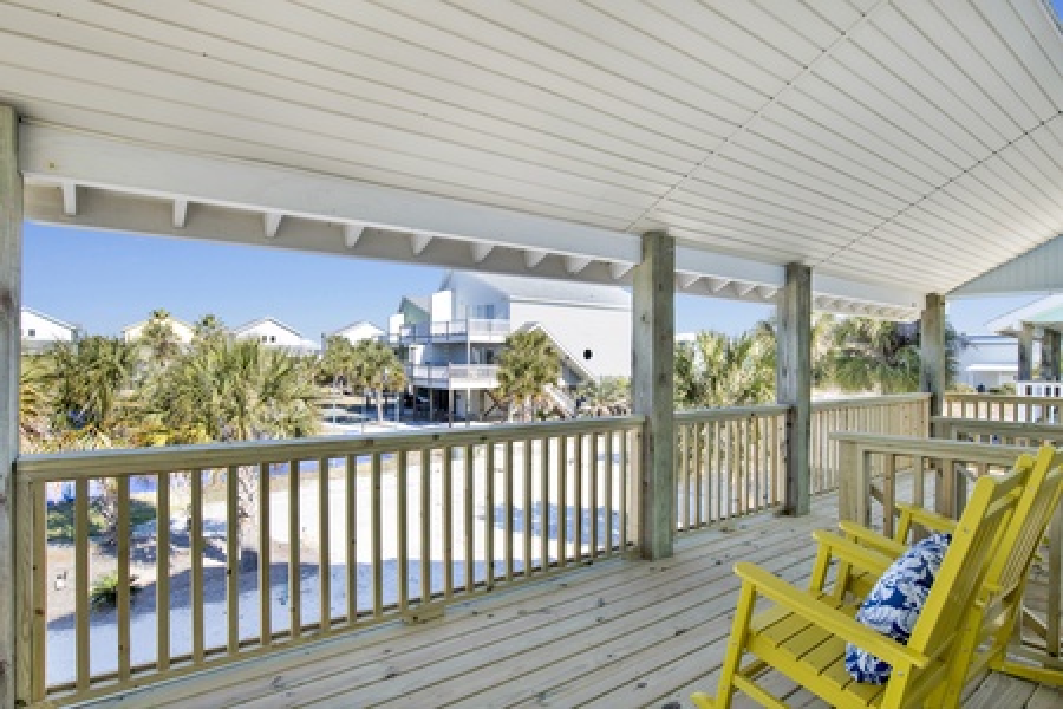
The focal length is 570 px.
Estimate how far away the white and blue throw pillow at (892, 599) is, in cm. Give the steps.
Edge pixels: (932, 533), (867, 684)
True size ≈ 41.5 cm
Size in pixels = √((932 - 867)² + (684 - 533)²) = 164 px
Distance from the camera = focal length × true size / size in pixels = 570 × 41.5 / 164 = 144.2 cm
